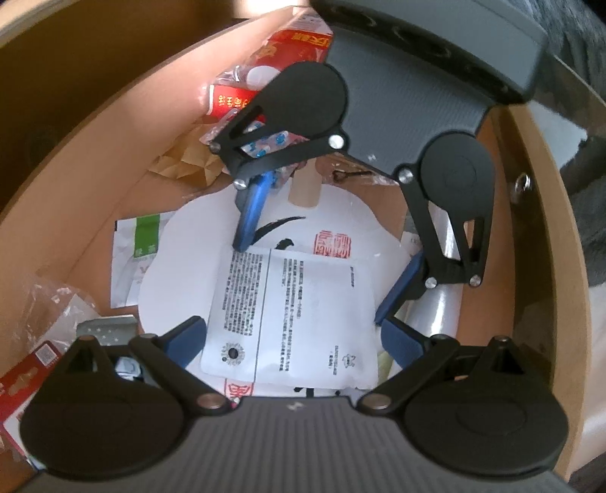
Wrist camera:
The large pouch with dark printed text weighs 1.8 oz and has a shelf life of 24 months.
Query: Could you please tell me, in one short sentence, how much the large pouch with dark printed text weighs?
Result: The pouch weighs 1.8 oz.
Query: Please report the distance between the lens and the open wooden drawer located at x=94, y=182. (Unit: centimetres) Answer in JSON.
Result: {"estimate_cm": 18.3}
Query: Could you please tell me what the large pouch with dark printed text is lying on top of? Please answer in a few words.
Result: A round white fan
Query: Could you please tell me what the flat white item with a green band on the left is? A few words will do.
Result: A small packet
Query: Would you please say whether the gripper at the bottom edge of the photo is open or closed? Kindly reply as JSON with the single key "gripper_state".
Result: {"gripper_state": "open"}
Query: From where this photo was taken, how far away is the spot at x=76, y=138? (Unit: centimetres) Answer in JSON.
Result: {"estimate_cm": 14.7}
Query: For the white printed pouch located at x=291, y=314 and the spot at x=413, y=198, whose distance to the camera is larger? Answer in JSON.
Result: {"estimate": "white printed pouch located at x=291, y=314"}
